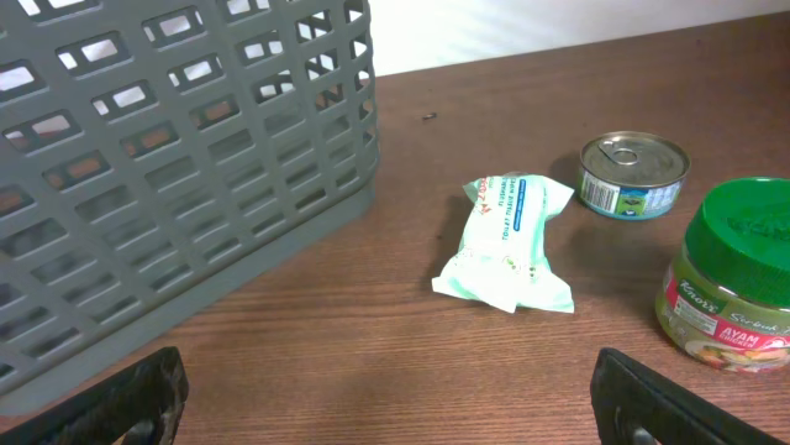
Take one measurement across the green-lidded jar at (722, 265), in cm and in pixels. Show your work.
Real size: about 9.7 cm
Edges: (722, 183), (722, 368)
Size in pixels = 368 - 183 = 185 px
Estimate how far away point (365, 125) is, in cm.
30.3
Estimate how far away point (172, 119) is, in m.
0.212
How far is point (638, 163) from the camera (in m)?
0.307
